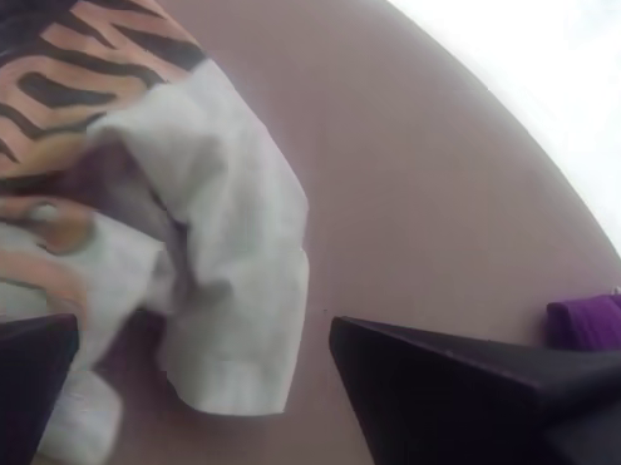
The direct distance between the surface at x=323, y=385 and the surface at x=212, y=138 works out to 17 centimeters.
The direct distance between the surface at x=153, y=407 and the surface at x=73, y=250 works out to 12 centimeters.
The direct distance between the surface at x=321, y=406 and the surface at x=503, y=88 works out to 33 centimeters.
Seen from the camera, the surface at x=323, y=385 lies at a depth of 26 centimeters.
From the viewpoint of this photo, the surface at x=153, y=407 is 22 centimeters away.
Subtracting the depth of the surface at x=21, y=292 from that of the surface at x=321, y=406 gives 12 centimeters.
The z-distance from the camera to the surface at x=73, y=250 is 15 centimeters.
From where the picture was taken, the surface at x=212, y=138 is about 18 centimeters away.
